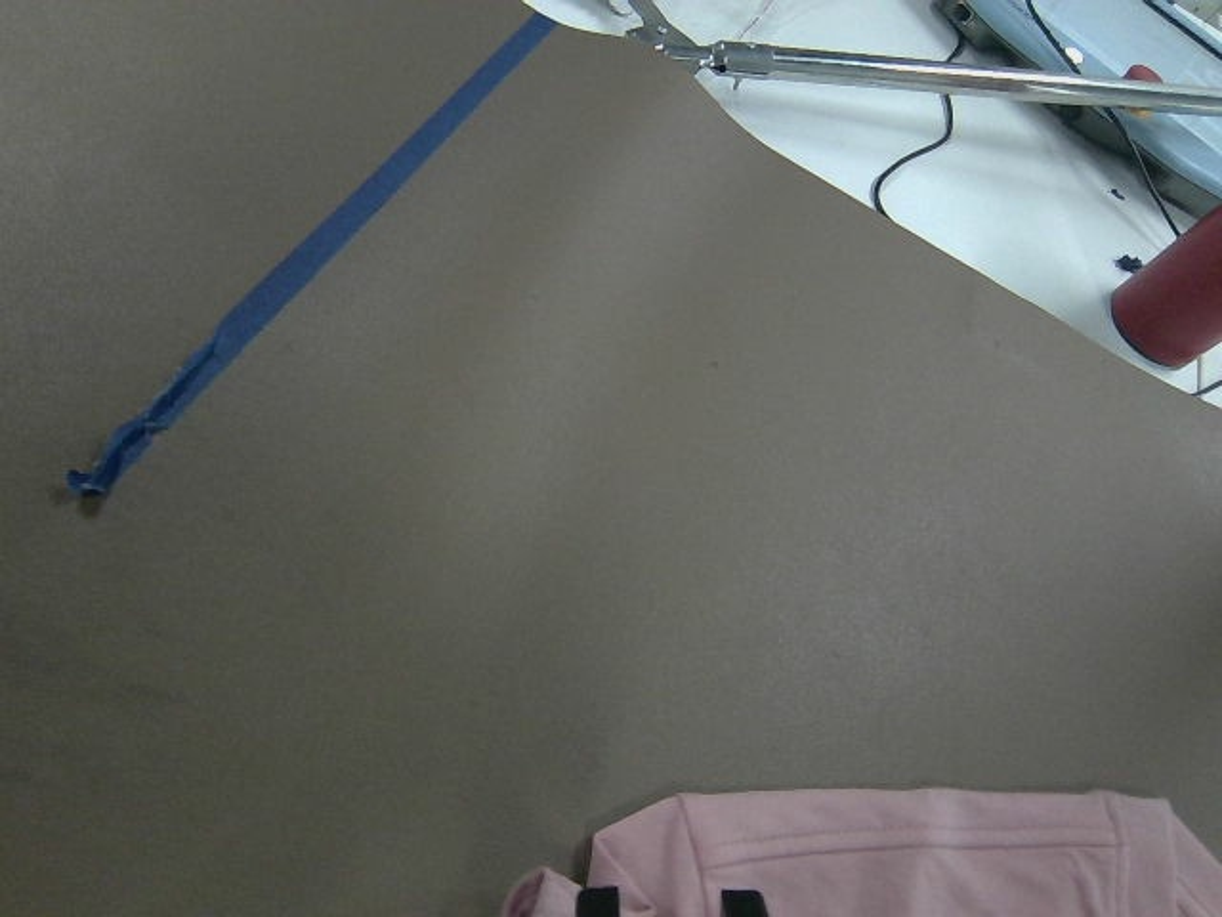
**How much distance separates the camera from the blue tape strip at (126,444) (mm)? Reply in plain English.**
218 millimeters, roughly.

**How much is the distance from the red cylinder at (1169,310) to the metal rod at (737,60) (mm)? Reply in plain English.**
Somewhere around 296 millimeters.

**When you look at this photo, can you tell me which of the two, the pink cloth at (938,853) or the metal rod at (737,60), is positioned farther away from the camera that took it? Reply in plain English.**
That would be the metal rod.

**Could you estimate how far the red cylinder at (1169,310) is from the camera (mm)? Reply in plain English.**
The camera is 527 millimeters from the red cylinder at (1169,310).

